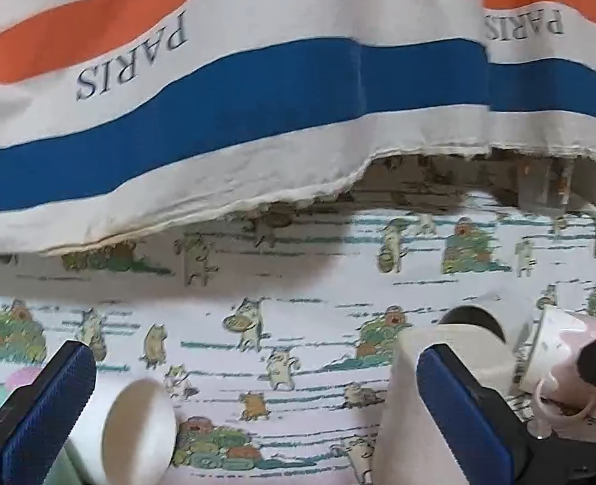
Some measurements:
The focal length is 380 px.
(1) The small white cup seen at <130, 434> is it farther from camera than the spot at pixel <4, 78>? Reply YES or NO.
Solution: NO.
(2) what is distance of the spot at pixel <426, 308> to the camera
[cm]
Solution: 40.5
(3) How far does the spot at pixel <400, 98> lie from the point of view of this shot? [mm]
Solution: 336
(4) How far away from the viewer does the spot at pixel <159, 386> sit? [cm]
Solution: 21.3
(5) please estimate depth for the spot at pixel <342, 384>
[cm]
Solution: 34.1
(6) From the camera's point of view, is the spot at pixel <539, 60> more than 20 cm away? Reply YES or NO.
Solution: YES.
